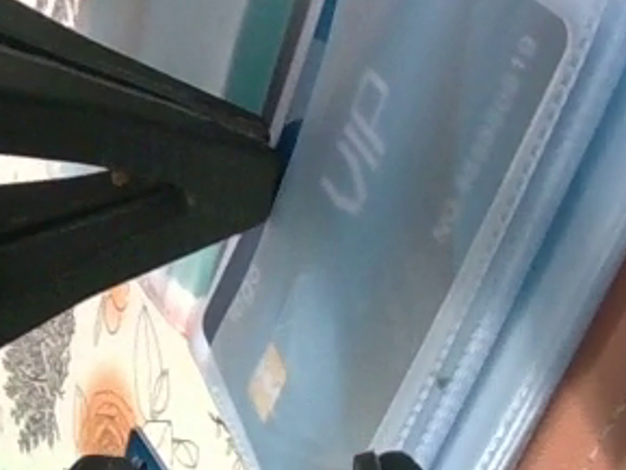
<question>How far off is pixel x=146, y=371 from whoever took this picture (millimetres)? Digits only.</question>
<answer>212</answer>
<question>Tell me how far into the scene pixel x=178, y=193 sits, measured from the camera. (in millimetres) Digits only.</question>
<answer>146</answer>
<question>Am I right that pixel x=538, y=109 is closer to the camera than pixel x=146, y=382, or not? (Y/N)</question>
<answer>Y</answer>
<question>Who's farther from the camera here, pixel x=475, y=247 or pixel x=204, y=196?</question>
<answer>pixel x=204, y=196</answer>
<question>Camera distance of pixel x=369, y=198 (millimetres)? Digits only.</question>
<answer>130</answer>
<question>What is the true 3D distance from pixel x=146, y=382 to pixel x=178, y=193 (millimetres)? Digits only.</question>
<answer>79</answer>
